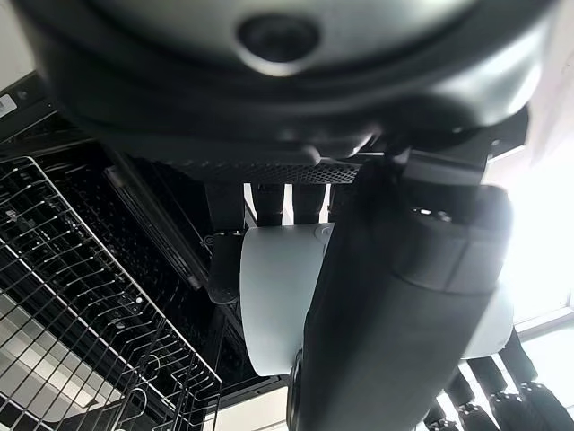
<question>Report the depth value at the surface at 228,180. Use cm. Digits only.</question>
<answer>8.5</answer>
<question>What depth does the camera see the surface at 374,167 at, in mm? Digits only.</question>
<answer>63</answer>
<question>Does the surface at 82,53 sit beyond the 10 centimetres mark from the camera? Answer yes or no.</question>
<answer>No.</answer>
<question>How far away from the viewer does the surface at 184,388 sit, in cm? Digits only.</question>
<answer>49.6</answer>
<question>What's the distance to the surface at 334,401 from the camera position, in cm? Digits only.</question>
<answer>7.9</answer>
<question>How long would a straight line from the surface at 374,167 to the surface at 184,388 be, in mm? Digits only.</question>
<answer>578</answer>
